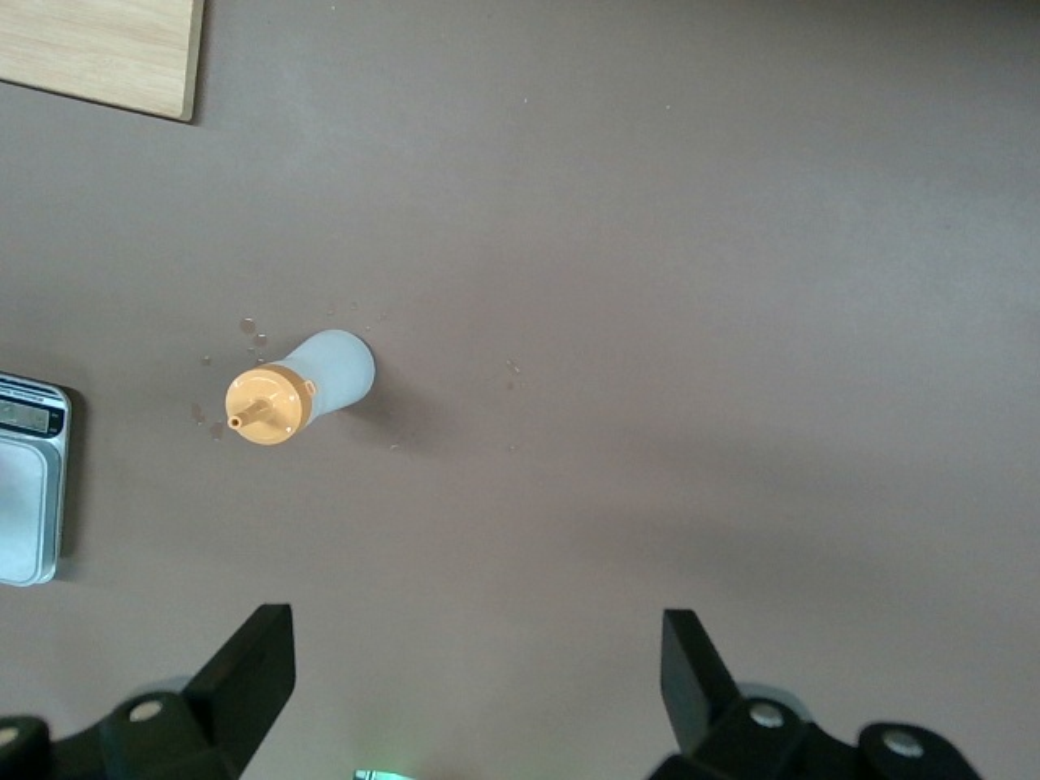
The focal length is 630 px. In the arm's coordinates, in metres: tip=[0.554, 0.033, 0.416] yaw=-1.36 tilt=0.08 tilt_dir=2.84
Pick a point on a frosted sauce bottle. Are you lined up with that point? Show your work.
Frosted sauce bottle: at (327, 374)
Going straight down, the gripper lands at: (525, 372)
Error right in the picture ≈ -0.147 m
Error up in the picture ≈ 0.017 m
Picture right, in the arm's axes = (cos(yaw), sin(yaw)) = (cos(-1.36), sin(-1.36)) = (0.209, -0.978)
Picture up, in the arm's axes = (-sin(yaw), cos(yaw)) = (0.978, 0.209)
Move = error right · picture right + error up · picture up = -0.147 · (0.209, -0.978) + 0.017 · (0.978, 0.209) = (-0.014, 0.147) m
Target = tip + move = (0.554, 0.033) + (-0.014, 0.147) = (0.540, 0.180) m
Distance to move = √((-0.014)² + 0.147²) = 0.148 m
Lined up (within 0.02 m)? 0.148 ≥ 0.02, so no
